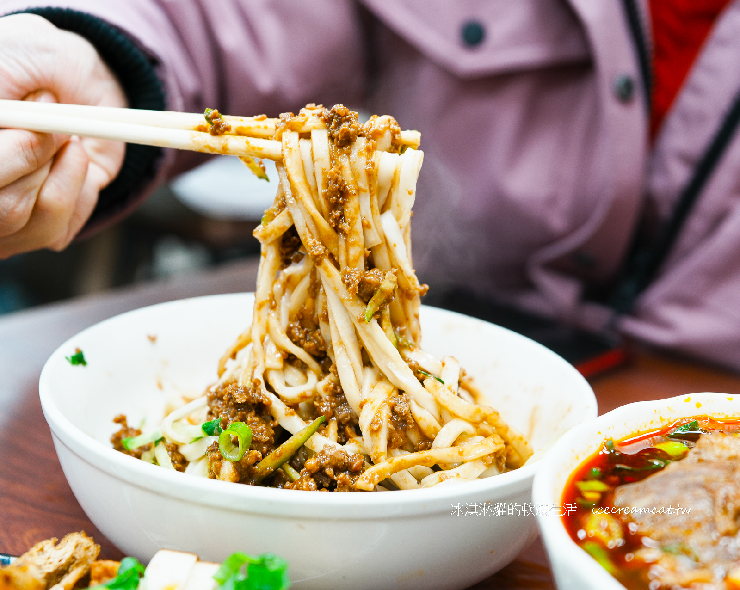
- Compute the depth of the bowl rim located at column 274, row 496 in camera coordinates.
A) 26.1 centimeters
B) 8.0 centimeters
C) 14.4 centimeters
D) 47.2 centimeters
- A
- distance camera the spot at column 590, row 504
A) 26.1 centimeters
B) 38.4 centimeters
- A
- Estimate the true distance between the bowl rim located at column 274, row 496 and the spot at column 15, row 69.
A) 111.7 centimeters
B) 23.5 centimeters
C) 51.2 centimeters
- B
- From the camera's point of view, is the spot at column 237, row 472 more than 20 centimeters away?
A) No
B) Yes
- B
